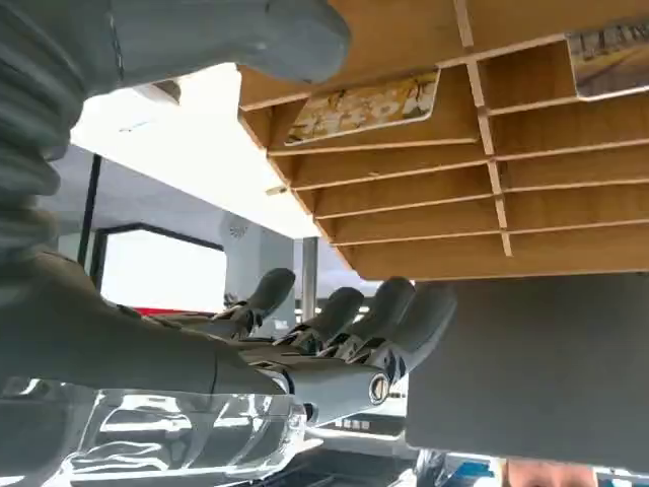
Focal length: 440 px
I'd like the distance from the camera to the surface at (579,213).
Approximately 8in.
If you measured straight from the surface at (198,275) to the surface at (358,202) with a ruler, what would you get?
Approximately 128in.
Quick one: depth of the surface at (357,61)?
Approximately 7in.
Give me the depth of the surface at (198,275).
Approximately 132in.
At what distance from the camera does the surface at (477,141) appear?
Approximately 8in.
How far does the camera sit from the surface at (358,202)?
Approximately 9in.
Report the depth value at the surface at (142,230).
Approximately 122in.
